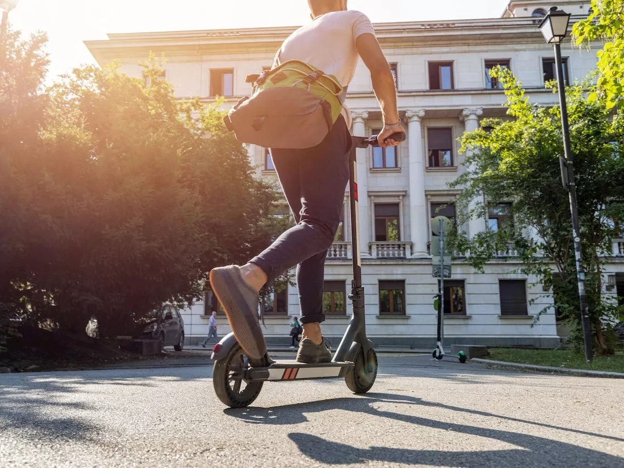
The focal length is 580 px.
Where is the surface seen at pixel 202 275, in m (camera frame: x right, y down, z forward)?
(-2.97, 1.12, 15.74)

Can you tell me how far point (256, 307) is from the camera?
225 centimetres

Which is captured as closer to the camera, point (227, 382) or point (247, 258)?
point (227, 382)

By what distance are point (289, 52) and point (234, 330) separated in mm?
1535

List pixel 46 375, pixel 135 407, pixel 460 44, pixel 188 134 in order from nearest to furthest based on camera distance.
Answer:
pixel 135 407
pixel 46 375
pixel 188 134
pixel 460 44

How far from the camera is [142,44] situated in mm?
31921

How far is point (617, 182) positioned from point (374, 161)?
61.3 ft

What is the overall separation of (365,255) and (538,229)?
14.9 meters

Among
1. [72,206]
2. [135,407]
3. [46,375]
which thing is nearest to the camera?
[135,407]

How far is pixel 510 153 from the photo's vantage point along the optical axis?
14.5m

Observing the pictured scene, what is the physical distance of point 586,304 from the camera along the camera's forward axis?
40.4 feet

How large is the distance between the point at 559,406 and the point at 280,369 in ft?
4.66

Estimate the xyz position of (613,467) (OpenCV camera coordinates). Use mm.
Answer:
(856, 661, 1667)

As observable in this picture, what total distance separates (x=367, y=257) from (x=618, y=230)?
16.3 meters

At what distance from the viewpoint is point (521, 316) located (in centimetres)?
2928

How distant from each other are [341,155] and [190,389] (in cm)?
168

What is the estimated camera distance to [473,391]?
3.65 metres

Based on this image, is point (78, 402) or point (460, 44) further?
point (460, 44)

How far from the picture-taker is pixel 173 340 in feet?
59.0

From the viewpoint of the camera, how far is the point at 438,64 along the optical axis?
104ft

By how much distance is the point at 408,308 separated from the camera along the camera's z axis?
2953cm

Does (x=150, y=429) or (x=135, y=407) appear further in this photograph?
(x=135, y=407)

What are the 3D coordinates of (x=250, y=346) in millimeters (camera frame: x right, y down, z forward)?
(-238, 433, 2237)
